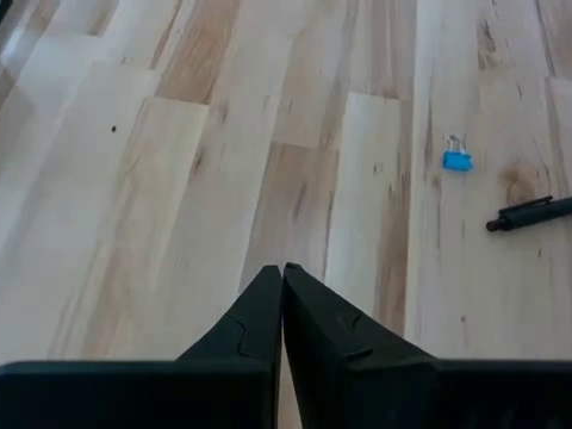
- proximity winner the surface at (100,218) vs the tiny blue-purple block @ (458,156): The surface at (100,218)
- d(the tiny blue-purple block @ (458,156), the surface at (57,180)): 246 mm
- the surface at (100,218) / the surface at (306,169) distance: 125 mm
- distance from camera to the surface at (439,95): 271 mm
- the surface at (323,408) camera distance: 70 mm
- the surface at (545,36) to the surface at (323,408) straight line: 340 mm
- viewer distance to the surface at (545,36): 302 mm
- camera-to-surface at (306,169) distance: 239 mm
